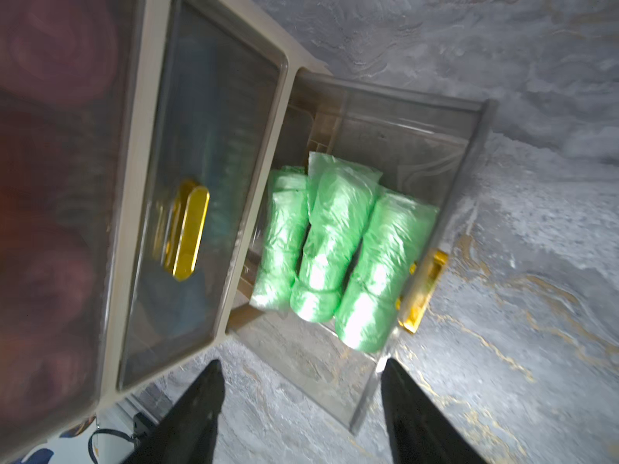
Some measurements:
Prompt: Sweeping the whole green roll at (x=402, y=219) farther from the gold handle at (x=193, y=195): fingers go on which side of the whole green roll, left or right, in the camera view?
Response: Left.

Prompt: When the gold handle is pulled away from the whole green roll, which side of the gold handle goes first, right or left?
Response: Left.

